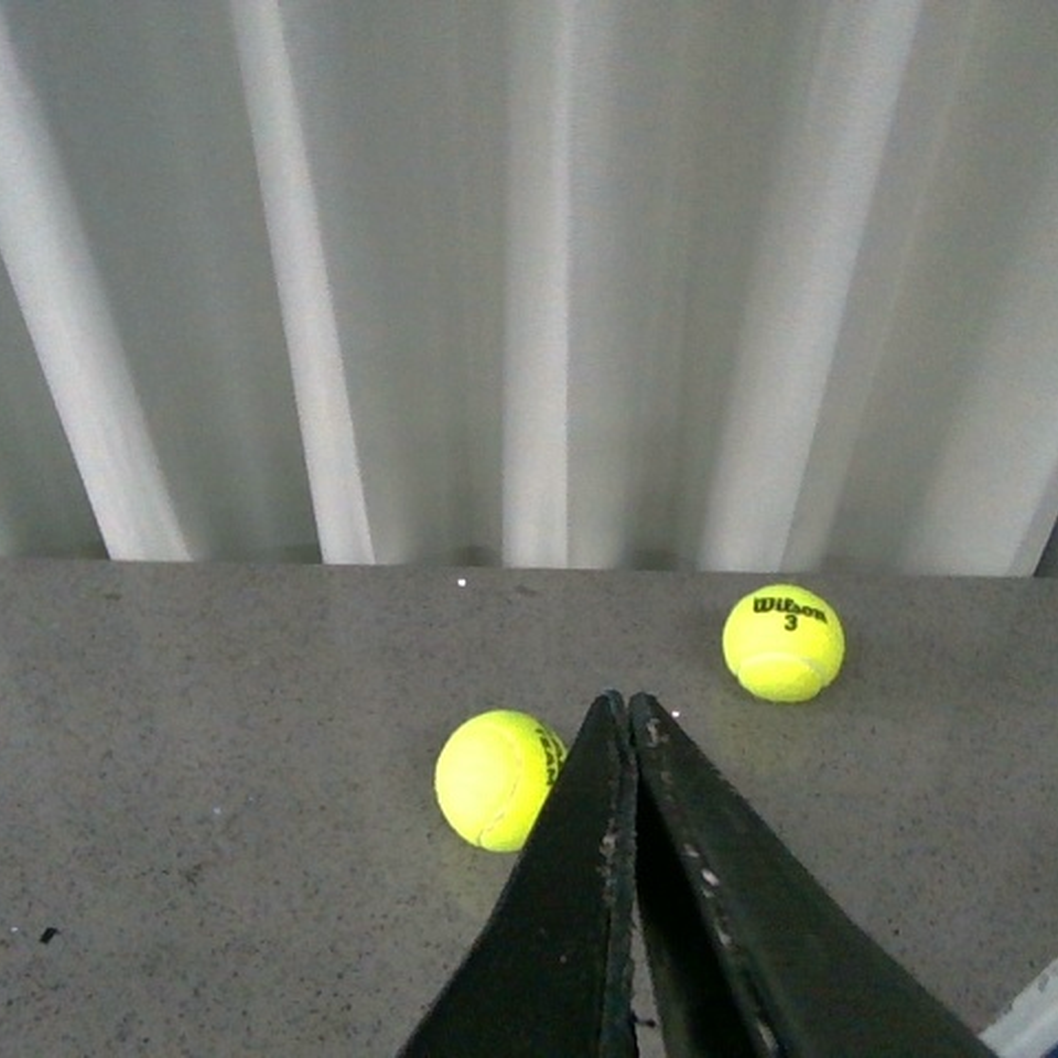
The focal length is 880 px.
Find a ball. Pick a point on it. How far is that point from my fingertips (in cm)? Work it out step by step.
Where the fingertips would meet: at (605, 727), depth ≈ 10.2 cm
Ball: at (501, 761), depth ≈ 40.3 cm
Ahead = object depth - fingertip depth = 40.3 - 10.2 = 30.1 cm
Right of the fingertips ≈ -2.1 cm
Down from the fingertips ≈ 7.9 cm
Distance = √(ahead² + right² + down²) = √(30.1² + (-2.1)² + 7.9²) = 31.2 cm
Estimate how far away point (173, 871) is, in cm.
41.8
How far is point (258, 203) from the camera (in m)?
0.49
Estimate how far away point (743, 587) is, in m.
0.63
